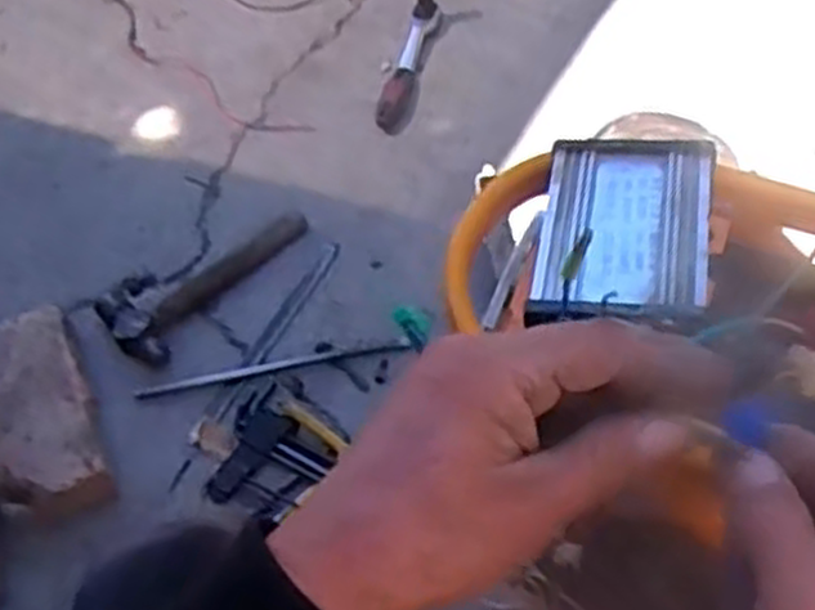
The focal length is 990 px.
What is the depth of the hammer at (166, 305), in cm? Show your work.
Edge pixels: (117, 344), (299, 212)
Actual size across the line of sight ≈ 25.7 cm
Size in the image = √((299 - 117)² + (344 - 212)²) = 225 px
Distance = focal length · actual size / size in the image = 990 · 25.7 / 225 = 113.1 cm
